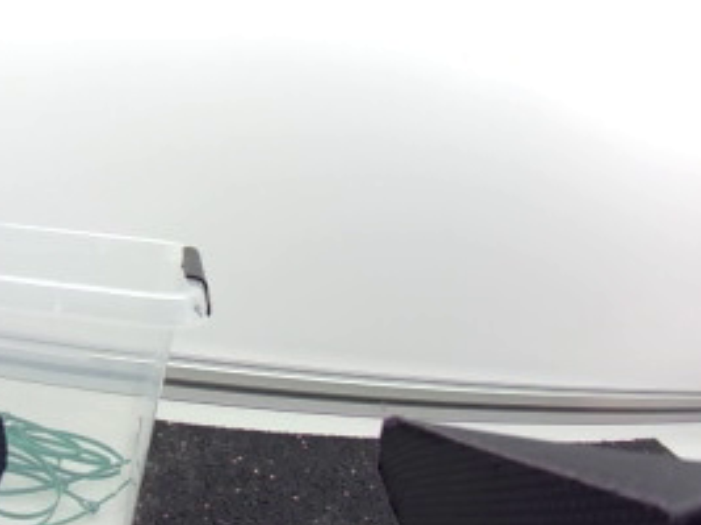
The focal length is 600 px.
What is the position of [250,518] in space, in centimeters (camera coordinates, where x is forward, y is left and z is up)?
(37.3, 6.1, -17.3)

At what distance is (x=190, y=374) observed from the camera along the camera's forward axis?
580 millimetres

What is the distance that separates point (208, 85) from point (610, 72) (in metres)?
0.51

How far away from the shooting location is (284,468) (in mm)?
457

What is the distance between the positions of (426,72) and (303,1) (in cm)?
15.4

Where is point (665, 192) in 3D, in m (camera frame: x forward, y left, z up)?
(0.759, -0.454, 0.096)

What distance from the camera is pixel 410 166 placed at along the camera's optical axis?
2.125ft

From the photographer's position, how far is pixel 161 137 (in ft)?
1.87

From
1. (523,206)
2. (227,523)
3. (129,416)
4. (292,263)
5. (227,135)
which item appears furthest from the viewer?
(523,206)

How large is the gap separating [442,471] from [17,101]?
59.3 cm

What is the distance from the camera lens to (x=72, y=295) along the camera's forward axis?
25.6 cm

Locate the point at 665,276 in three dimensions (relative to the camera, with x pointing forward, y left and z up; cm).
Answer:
(78.4, -46.6, -1.8)

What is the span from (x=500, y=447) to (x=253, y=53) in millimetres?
571

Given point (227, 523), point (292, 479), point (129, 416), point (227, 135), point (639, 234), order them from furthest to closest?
point (639, 234)
point (227, 135)
point (292, 479)
point (227, 523)
point (129, 416)

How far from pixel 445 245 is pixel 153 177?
329 mm

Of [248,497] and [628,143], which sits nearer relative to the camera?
[248,497]

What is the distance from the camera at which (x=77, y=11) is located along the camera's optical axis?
0.52 m

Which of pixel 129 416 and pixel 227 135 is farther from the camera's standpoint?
pixel 227 135

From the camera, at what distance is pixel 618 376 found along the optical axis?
79.0cm

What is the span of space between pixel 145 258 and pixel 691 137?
76.3 centimetres

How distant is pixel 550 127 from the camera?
0.69 metres

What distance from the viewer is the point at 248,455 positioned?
0.46 metres

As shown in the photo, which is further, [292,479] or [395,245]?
[395,245]
